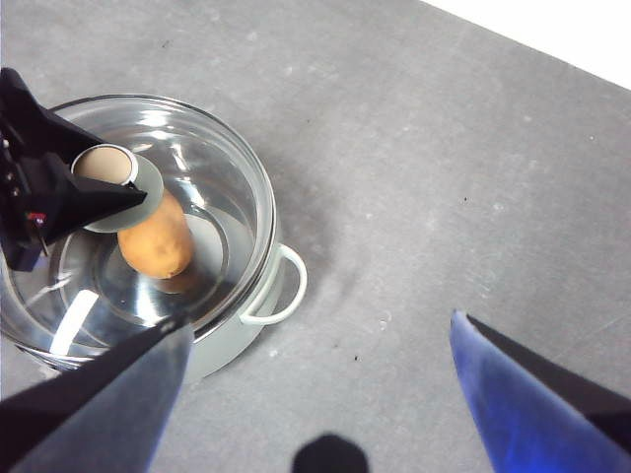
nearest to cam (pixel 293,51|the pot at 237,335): pot at 237,335
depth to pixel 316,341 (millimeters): 468
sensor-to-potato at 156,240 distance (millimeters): 393
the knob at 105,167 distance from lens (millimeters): 320
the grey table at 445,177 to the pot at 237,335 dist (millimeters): 327
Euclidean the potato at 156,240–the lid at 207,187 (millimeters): 85
